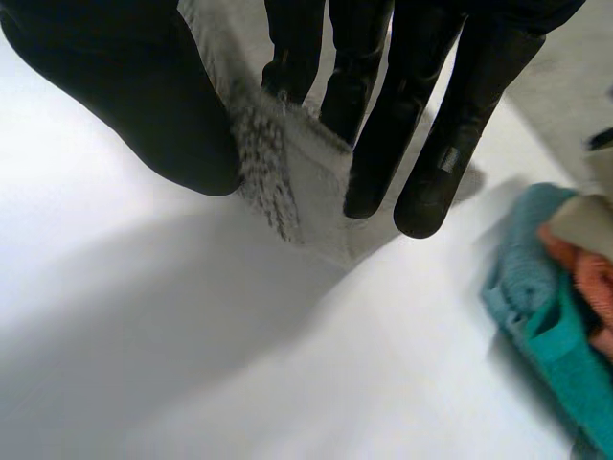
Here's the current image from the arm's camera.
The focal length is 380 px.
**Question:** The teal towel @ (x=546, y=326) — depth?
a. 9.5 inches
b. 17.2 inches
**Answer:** a. 9.5 inches

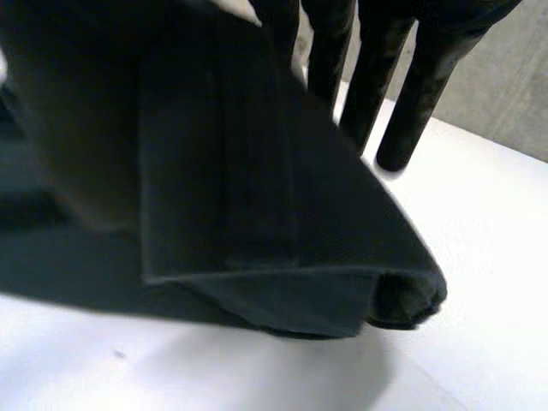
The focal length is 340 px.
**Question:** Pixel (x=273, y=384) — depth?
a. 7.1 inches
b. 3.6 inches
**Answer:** a. 7.1 inches

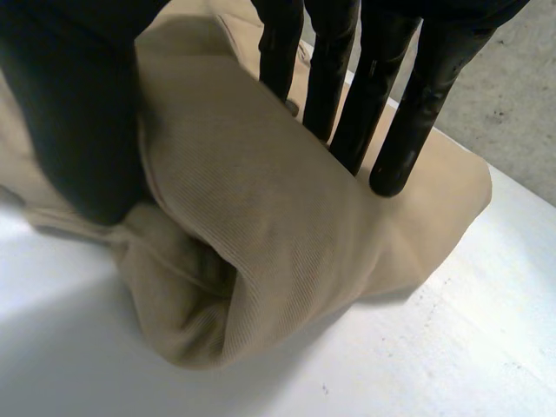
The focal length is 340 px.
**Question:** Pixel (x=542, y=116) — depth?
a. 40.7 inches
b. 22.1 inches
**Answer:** b. 22.1 inches

